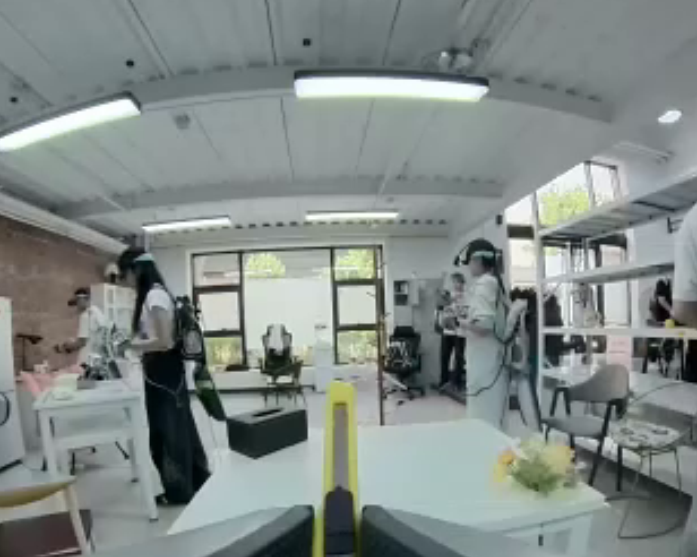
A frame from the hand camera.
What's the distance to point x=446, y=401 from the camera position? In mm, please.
Its depth is about 4172 mm.
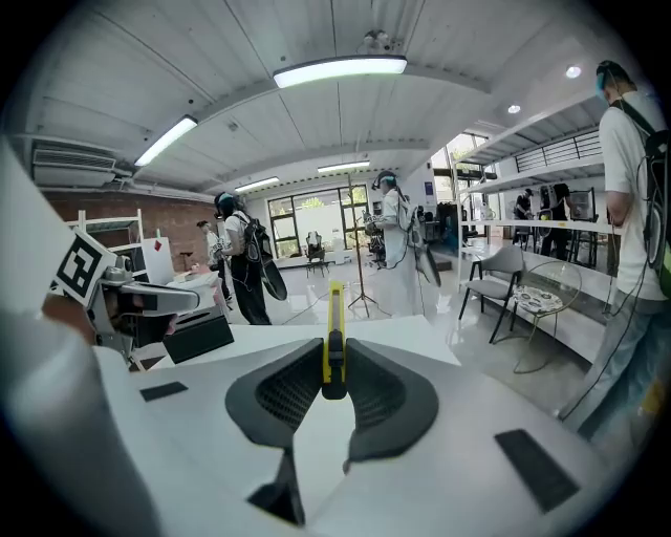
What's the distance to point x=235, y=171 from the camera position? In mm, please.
Its depth is about 2935 mm.
